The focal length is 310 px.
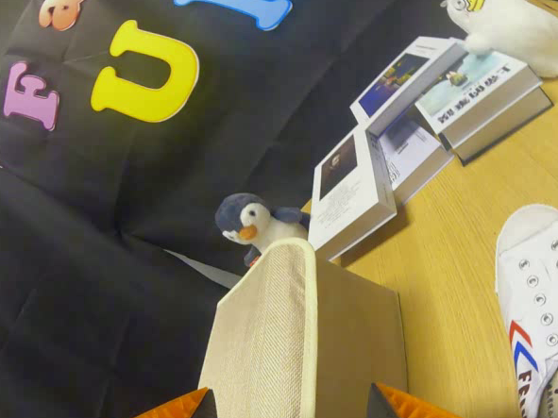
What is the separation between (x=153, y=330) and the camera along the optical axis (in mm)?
849

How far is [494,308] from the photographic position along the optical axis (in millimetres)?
223

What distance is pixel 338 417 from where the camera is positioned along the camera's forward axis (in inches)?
6.60

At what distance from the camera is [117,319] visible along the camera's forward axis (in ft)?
2.631

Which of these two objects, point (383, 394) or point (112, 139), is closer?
point (383, 394)

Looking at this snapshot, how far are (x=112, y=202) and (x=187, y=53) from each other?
633 mm

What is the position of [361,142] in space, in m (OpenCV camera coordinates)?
(0.147, -0.147, 0.549)

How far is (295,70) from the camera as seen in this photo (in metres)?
0.700

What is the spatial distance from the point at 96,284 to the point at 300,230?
704 mm

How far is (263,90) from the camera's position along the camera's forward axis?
0.744 meters

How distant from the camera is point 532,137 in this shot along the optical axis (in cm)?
26.6

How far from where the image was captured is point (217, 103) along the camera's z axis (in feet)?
2.542

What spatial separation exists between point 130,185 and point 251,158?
0.423 meters

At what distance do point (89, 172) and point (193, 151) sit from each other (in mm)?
397

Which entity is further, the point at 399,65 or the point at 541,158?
the point at 399,65

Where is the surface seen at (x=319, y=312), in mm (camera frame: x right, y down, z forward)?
(32, 92, 228)

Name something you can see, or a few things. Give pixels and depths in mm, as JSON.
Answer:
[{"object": "table", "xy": [460, 230], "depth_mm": 318}]

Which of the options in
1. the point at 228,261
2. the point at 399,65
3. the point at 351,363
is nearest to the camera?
the point at 351,363
